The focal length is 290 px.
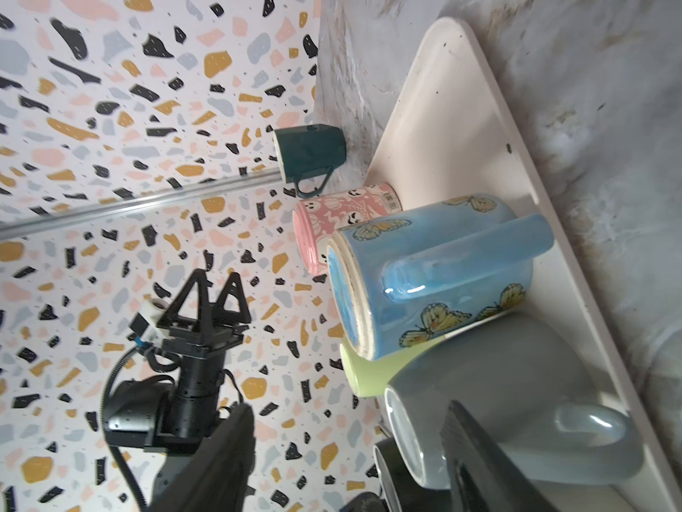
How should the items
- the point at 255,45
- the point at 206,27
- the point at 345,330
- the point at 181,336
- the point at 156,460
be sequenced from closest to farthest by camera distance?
the point at 345,330, the point at 181,336, the point at 206,27, the point at 255,45, the point at 156,460

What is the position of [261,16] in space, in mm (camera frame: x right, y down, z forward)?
(-131, -372, 478)

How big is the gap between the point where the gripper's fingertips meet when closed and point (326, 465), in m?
0.802

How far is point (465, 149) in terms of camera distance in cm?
20.9

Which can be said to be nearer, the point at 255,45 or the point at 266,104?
the point at 255,45

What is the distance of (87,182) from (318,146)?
62.9 cm

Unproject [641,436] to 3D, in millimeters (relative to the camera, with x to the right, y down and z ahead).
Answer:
(136, 76, 127)

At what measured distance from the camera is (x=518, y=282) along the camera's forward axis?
0.176 meters

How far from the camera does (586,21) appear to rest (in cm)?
12.2

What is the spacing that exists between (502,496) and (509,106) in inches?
7.10

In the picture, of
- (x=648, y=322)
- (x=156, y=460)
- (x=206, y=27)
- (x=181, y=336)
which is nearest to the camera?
(x=648, y=322)

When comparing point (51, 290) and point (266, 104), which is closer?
point (266, 104)

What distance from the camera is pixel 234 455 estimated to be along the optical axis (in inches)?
3.13

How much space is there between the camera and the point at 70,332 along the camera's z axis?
0.758 metres

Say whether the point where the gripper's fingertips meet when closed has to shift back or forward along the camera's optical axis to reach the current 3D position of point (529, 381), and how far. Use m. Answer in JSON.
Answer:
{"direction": "forward", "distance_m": 0.057}

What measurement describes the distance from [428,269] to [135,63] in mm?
610

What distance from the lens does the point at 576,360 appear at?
0.156 metres

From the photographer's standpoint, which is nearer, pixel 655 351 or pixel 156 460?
pixel 655 351

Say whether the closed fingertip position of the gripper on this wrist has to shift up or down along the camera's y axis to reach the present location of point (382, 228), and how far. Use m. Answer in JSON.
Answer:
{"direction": "up", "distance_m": 0.066}

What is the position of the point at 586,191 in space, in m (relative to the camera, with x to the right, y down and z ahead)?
(0.120, -0.030, 0.137)

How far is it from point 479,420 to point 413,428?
33 millimetres

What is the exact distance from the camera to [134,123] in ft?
1.958

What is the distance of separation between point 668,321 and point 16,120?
857 millimetres

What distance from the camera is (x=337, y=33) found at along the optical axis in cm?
40.7

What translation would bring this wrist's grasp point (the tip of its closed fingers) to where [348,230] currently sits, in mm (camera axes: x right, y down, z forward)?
(3, -64, 83)

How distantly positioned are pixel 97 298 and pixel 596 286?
100.7 centimetres

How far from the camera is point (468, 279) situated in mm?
137
